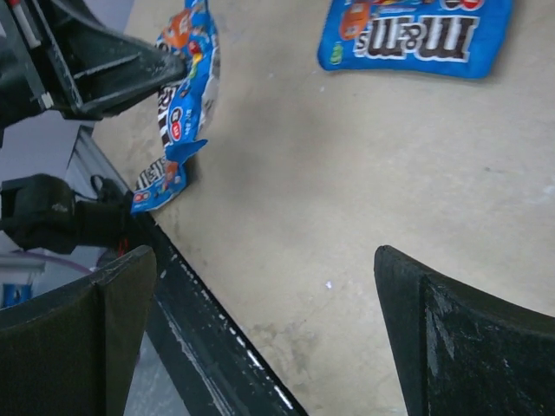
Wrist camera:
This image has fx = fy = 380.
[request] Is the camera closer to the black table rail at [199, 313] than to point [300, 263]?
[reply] Nope
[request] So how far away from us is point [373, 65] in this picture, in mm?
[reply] About 281 mm
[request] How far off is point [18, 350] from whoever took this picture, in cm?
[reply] About 6.5 cm
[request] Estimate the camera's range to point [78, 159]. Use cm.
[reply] About 71.4 cm
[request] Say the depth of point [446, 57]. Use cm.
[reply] About 24.2 cm
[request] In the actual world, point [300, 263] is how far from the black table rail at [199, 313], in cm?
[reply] About 14.8 cm
